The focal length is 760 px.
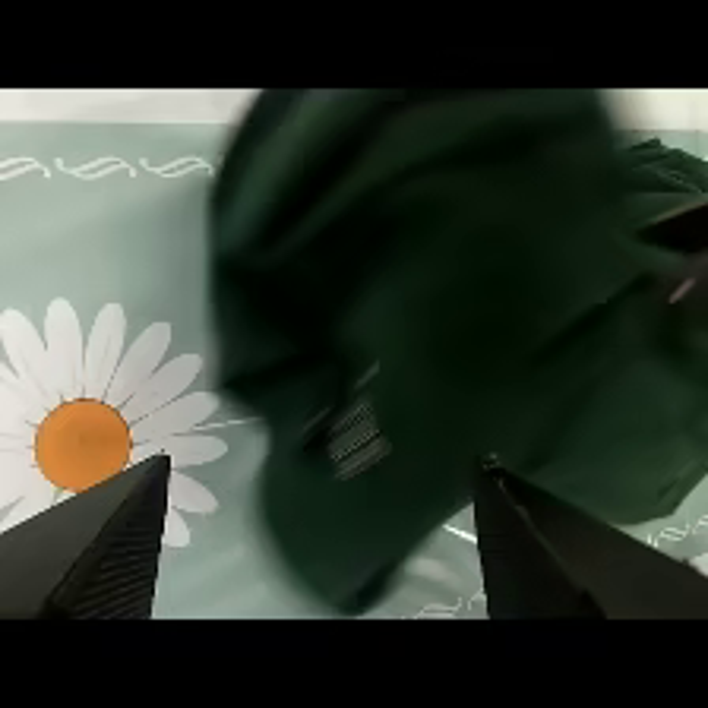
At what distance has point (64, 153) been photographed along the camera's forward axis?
31.2cm

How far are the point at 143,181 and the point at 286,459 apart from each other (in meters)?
0.138

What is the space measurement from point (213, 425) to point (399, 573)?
0.119m

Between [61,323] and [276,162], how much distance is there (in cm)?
12.3

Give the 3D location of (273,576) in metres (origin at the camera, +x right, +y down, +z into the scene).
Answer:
(-0.026, 0.096, 0.346)

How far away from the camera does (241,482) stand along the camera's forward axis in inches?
13.44

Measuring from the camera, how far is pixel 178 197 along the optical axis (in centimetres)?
33.3

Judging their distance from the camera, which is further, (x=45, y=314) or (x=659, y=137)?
(x=659, y=137)

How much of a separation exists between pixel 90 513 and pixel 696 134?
0.496 m

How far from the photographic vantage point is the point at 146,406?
0.323 meters

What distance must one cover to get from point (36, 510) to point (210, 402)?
8.3 centimetres

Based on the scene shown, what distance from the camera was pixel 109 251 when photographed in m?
0.319

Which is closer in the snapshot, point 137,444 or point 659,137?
point 137,444

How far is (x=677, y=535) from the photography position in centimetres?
46.5

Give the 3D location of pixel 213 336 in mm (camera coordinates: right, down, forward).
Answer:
(-52, -13, 338)

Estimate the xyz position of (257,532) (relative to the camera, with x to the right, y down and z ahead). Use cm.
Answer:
(-3.3, 7.5, 34.4)

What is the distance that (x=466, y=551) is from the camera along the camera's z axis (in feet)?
1.279

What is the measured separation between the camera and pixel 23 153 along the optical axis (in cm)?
30.5

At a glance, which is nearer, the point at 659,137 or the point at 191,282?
the point at 191,282

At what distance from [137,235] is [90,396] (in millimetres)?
71

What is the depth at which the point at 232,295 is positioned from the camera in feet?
1.123
